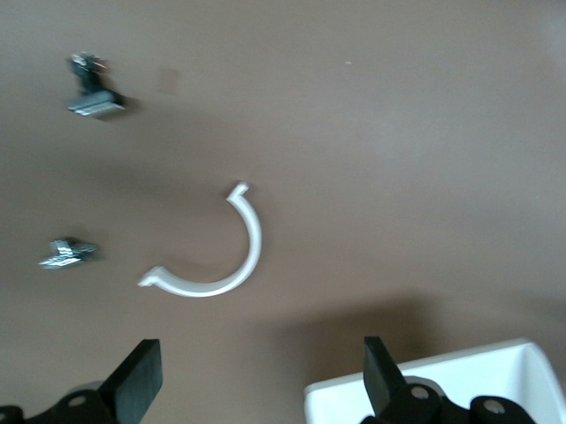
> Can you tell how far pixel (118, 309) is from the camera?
490 millimetres from the camera.
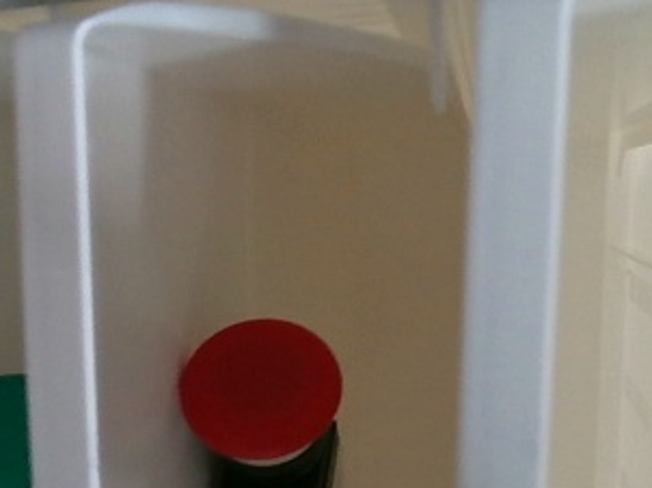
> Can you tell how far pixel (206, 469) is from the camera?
210 millimetres from the camera.
